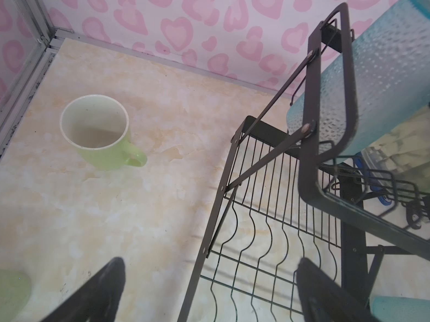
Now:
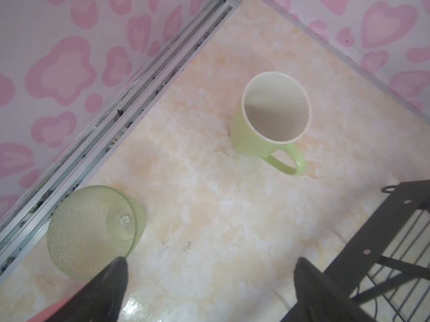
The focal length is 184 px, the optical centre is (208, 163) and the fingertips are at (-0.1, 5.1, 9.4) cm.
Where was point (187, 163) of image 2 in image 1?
[58, 204]
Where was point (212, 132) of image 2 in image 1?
[73, 165]
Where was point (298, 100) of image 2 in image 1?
[117, 108]
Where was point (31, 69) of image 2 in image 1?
out of view
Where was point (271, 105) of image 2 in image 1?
[108, 120]
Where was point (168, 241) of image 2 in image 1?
[65, 285]
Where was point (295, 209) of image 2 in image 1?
[175, 188]
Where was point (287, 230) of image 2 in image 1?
[175, 208]
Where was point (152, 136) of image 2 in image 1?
[6, 200]
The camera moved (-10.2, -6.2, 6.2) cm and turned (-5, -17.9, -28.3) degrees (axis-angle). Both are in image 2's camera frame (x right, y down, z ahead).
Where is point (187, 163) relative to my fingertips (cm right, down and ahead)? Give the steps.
In image 1: (58, 204)
Lens distortion: small
Corrected for the turn = (58, 204) rotated by (5, 17.9, 28.3) degrees = (137, 132)
Disparity in x = 137 − 187 = -50 px
Pixels from centre = 137 − 208 = -71 px
Depth = (focal length × move right − pixels from centre × move ahead) ÷ disparity = (184 × (-10.2) − (-71) × 6.2) ÷ (-50) = (-1876.8 − (-440.2)) ÷ (-50) = -1436.6 ÷ (-50) = 28.7 cm
Right of the camera = (x − centre x) × depth ÷ focal length = (187 − 208) × 28.7 ÷ 184 = -3.3 cm
Down from the camera = (y − centre y) × depth ÷ focal length = (163 − 163) × 28.7 ÷ 184 = 0.0 cm
From the fingertips = (right, down, depth) − fingertips = (-3.3, 0.0, 28.7) − (-0.1, 5.1, 9.4) = (-3.2, -5.1, 19.3) cm
Between the fingers? no
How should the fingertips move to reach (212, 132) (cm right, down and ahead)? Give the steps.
In image 1: (73, 165)
Lens distortion: small
Corrected for the turn = (73, 165) rotated by (5, 17.9, 28.3) degrees = (160, 107)
Disparity in x = 160 − 212 = -52 px
Pixels from centre = 160 − 208 = -48 px
Depth = (focal length × move right − pixels from centre × move ahead) ÷ disparity = (184 × (-10.2) − (-48) × 6.2) ÷ (-52) = (-1876.8 − (-297.6)) ÷ (-52) = -1579.2 ÷ (-52) = 30.4 cm
Right of the camera ≈ 0.6 cm
Down from the camera ≈ -4.9 cm
From the fingertips = (right, down, depth) − fingertips = (0.6, -4.9, 30.4) − (-0.1, 5.1, 9.4) = (0.7, -10.0, 21.0) cm
Between the fingers? no
